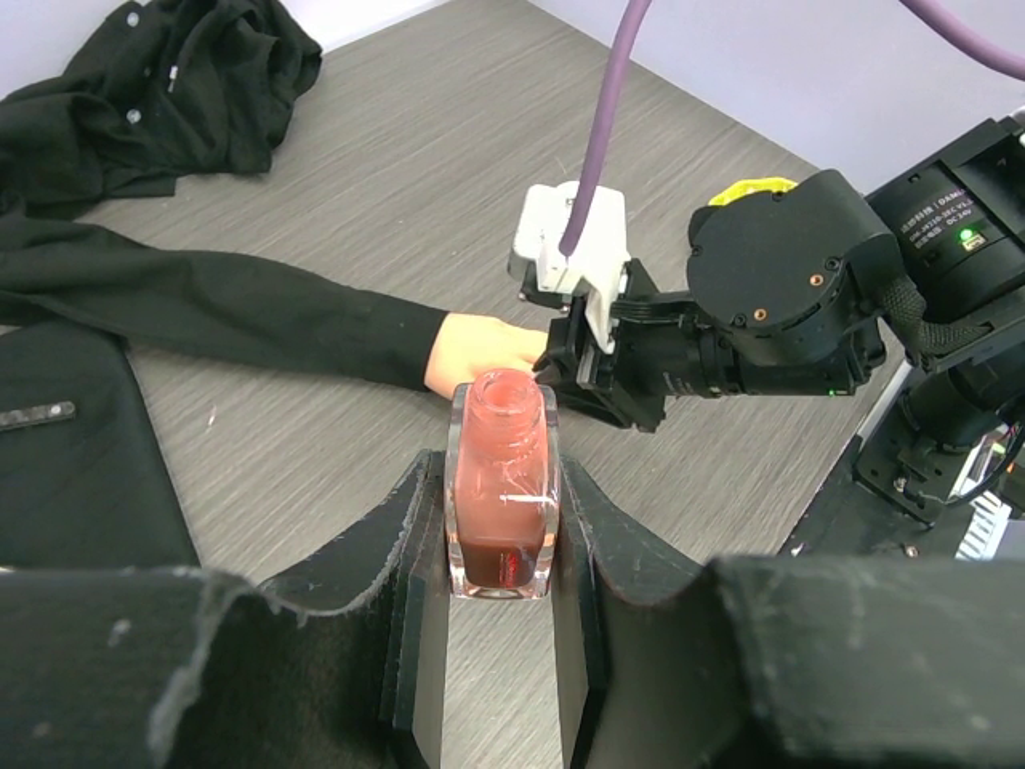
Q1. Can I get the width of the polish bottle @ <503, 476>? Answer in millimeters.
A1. about 19 mm

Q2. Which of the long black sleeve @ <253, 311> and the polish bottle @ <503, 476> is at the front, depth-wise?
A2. the polish bottle

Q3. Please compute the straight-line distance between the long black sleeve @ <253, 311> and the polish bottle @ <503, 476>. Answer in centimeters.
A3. about 41.2 cm

